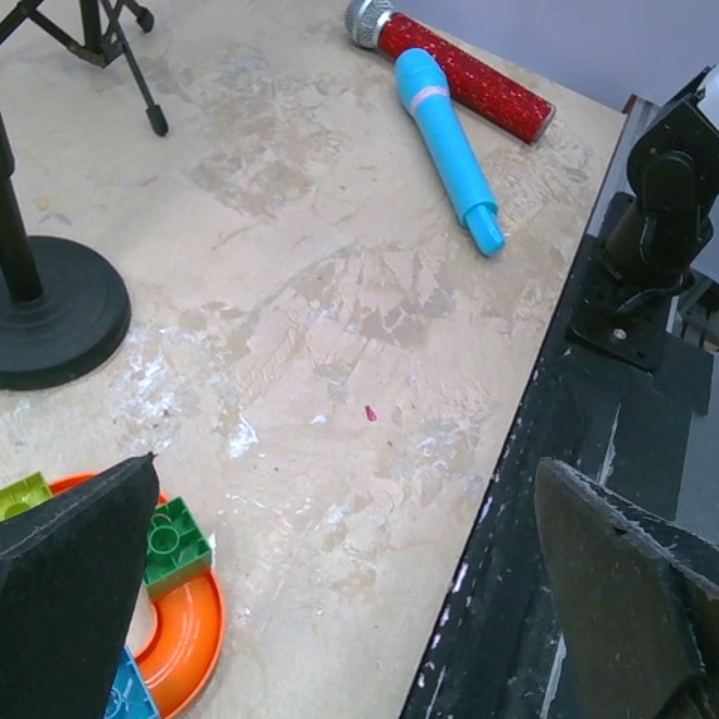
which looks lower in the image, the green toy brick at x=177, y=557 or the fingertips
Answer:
the green toy brick at x=177, y=557
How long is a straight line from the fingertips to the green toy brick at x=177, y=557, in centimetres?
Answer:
18.4 centimetres
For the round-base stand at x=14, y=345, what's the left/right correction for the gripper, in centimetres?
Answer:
19.5 centimetres to the left
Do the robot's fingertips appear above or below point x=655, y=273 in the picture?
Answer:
below
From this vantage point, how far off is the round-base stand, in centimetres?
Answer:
35.5 centimetres
